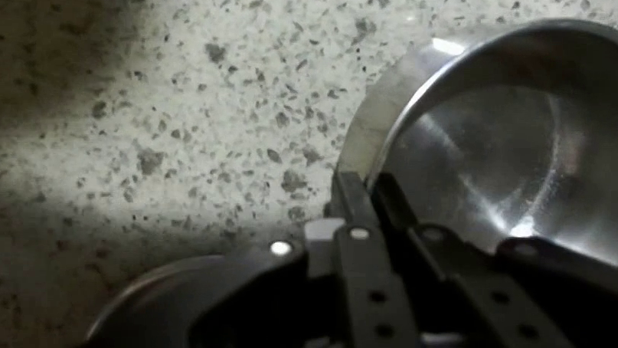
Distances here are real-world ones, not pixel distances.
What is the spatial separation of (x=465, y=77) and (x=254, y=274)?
0.401 ft

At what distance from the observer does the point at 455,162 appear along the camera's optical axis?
210 millimetres

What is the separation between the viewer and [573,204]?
213 millimetres

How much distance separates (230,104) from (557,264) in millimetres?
135

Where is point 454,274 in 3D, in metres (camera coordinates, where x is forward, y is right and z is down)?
(0.110, 0.027, 0.019)

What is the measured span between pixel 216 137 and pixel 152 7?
0.183 feet

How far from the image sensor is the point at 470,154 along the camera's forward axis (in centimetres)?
21.0

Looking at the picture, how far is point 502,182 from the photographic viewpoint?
21.4cm

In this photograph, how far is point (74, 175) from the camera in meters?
0.227

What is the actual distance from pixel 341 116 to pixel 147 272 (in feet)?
0.356

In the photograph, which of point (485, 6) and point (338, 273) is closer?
point (338, 273)

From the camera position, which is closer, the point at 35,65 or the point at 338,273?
the point at 338,273

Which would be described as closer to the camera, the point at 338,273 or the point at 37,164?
the point at 338,273

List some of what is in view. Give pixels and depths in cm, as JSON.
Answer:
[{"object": "low silver container", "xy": [532, 148], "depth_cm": 21.1}]

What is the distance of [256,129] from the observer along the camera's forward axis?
22.2cm

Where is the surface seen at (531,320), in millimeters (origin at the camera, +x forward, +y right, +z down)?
(96, 36, 24)

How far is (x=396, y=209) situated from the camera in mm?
146

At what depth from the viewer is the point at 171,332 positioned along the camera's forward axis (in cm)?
9.4
